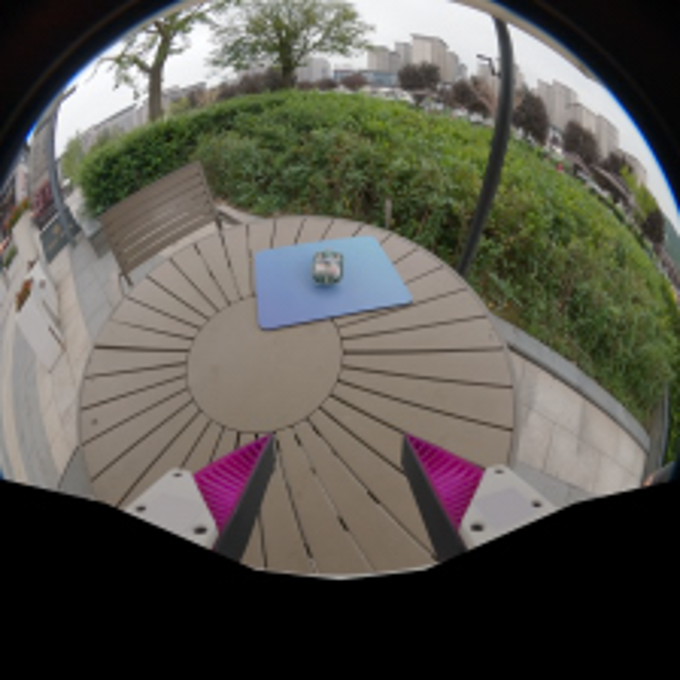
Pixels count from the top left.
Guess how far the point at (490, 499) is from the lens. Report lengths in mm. 73 mm from the camera.
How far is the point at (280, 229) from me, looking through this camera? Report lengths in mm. Maybe 583 mm.
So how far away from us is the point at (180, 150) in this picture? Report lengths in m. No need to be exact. The depth is 2.14 m.
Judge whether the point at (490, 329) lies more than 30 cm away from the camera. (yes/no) Yes
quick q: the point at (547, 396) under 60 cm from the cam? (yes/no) No
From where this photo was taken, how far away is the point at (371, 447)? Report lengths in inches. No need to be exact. I'd say 12 in.
